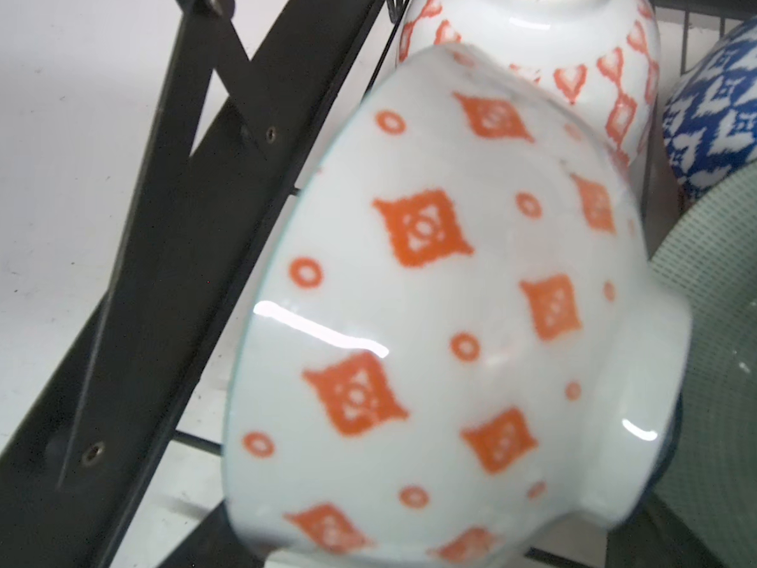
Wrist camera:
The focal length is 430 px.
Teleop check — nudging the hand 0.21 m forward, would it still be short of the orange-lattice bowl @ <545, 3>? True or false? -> False
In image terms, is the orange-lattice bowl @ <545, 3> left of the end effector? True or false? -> False
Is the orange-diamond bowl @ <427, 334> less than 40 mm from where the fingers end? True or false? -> False
